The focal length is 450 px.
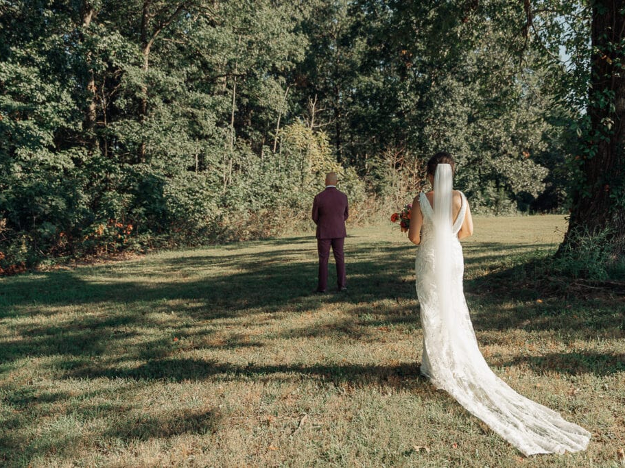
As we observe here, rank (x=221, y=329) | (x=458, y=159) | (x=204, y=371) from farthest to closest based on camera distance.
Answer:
(x=458, y=159) → (x=221, y=329) → (x=204, y=371)

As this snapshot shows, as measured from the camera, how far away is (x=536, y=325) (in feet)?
18.7

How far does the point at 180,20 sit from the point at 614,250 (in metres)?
17.3

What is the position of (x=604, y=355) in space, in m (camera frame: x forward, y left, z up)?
(4.61, -3.02, -1.26)

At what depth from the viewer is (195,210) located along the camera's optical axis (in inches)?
673

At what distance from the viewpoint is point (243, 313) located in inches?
281

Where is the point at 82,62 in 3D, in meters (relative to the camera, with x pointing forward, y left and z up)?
(14.82, 7.38, 5.54)

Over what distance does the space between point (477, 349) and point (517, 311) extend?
2.85 m

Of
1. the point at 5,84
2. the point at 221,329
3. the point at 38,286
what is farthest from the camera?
the point at 5,84

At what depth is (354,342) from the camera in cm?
544

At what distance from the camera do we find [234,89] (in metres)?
21.1

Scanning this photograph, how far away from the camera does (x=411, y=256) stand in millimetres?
11891

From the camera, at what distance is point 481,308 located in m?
6.69

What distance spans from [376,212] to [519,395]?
19.9 m

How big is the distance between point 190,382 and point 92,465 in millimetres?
1350

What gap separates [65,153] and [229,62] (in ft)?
29.1

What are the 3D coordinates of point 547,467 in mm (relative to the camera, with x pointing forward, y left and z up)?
(2838, -1493, -1483)

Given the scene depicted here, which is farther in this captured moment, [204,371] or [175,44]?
[175,44]

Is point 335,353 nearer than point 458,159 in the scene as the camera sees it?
Yes

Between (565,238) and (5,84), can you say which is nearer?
(565,238)

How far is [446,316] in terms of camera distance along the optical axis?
3995 millimetres

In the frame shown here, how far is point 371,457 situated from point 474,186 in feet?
101

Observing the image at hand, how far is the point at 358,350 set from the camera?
5124 millimetres
